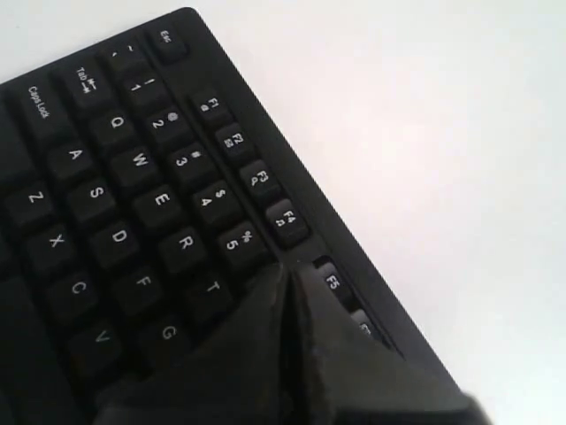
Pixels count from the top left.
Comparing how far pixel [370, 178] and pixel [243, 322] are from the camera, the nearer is pixel [243, 322].
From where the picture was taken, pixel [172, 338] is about 146 mm away.
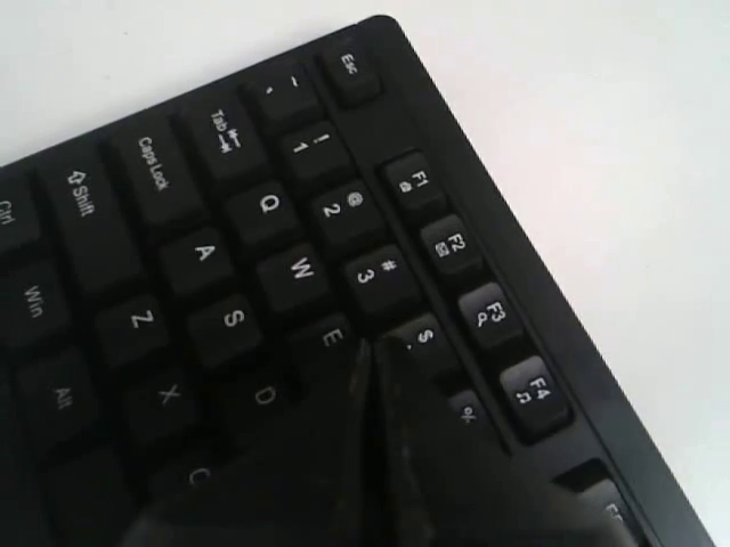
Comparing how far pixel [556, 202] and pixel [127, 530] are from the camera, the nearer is pixel [127, 530].
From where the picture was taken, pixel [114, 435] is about 125 mm away.
